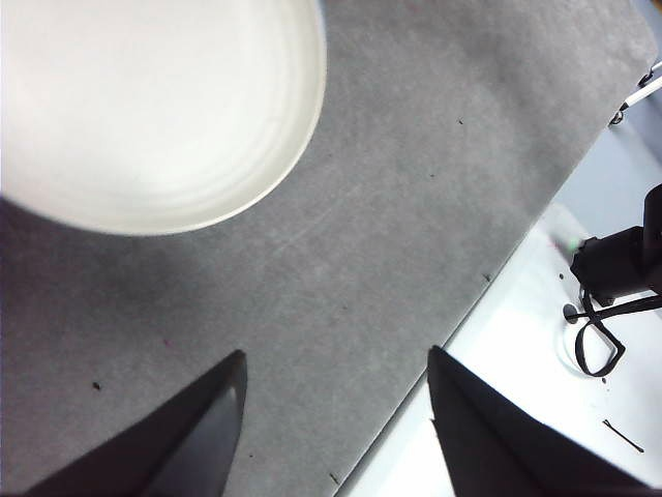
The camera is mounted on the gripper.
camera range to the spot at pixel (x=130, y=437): 8.1 cm
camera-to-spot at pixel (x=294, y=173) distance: 36.7 cm
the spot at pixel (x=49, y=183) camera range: 24.1 cm
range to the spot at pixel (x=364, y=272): 37.0 cm
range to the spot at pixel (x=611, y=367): 46.3 cm
